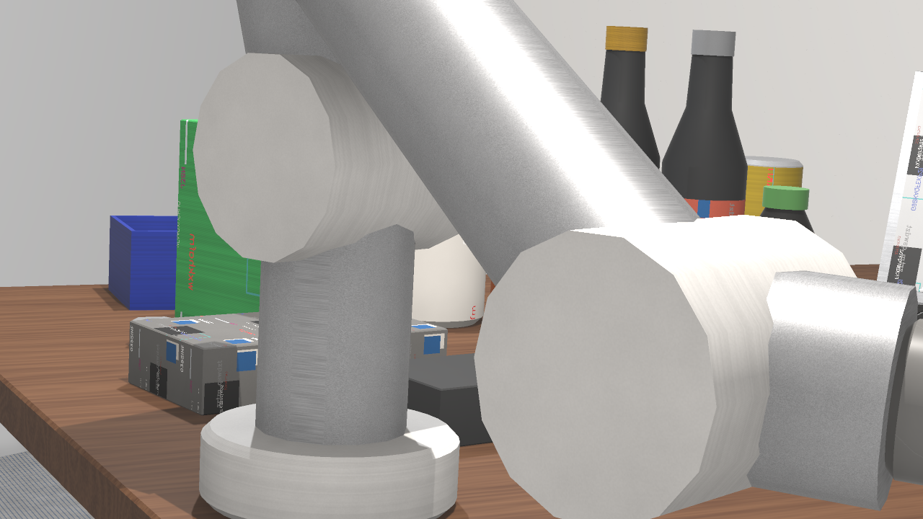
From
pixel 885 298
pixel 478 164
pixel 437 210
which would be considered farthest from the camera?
pixel 437 210

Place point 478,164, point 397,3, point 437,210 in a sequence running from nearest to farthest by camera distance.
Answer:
point 478,164, point 397,3, point 437,210

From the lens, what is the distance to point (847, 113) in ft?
12.320

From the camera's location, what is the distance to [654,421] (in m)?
0.492

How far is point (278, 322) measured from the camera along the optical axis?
0.748m

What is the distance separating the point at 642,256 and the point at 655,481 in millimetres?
67

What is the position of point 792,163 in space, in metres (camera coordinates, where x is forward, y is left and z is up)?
(1.480, -0.294, 0.086)

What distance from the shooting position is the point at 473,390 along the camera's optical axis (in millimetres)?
896

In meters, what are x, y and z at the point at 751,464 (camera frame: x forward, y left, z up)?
(0.511, -0.089, -0.063)

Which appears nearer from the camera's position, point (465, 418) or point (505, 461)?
point (505, 461)

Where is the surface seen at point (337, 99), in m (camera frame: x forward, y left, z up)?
(0.707, 0.053, 0.068)

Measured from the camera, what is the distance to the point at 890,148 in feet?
12.151

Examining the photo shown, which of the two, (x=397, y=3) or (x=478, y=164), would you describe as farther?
(x=397, y=3)

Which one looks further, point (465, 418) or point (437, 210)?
point (465, 418)

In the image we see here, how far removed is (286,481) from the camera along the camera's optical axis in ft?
2.375

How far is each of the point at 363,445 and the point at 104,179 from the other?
3266 mm

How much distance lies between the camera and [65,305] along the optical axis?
1268 millimetres

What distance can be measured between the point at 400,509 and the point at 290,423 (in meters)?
0.063

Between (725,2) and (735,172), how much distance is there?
2.841 metres

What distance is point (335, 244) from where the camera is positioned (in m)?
0.726

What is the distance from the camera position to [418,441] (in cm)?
76.1

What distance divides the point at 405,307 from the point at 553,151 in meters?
0.208

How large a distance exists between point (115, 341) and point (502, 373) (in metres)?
0.657
